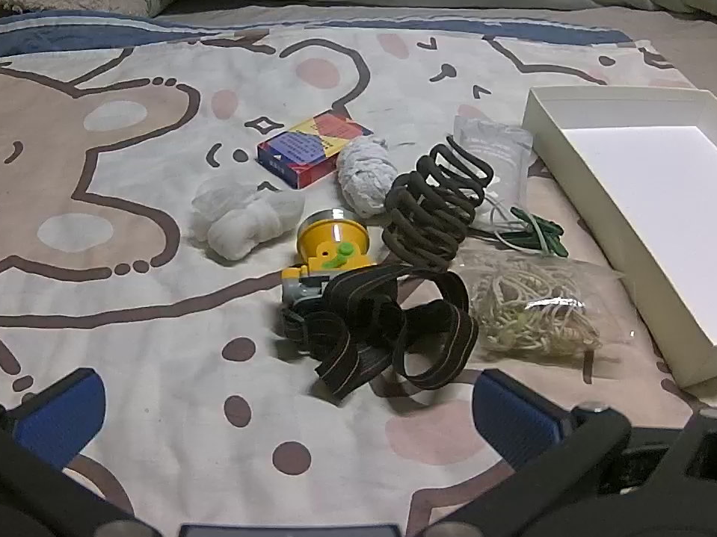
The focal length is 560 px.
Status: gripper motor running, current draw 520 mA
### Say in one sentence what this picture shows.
A robot gripper's view of a patterned cloth with a small group of items on it, including a yellow lamp with a dark strap, a dark coil, bundles of string and an open white box.

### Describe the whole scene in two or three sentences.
Assorted small items lie together on a pale cloth printed with brown cartoon outlines and spots. Among them are a yellow lamp with a black strap, a small colourful card box, a dark spiral coil, white bundles and a clear bag of pale stringy material. An empty white box sits on the right, and the gripper's dark jaws with blue pads show at the bottom.

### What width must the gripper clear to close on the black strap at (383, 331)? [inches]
2.5

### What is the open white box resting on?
The patterned cloth

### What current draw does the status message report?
520 mA

